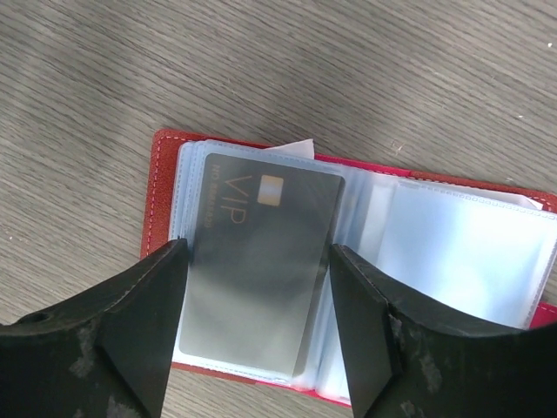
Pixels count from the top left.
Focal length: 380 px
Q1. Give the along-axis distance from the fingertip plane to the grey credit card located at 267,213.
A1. 1.0cm

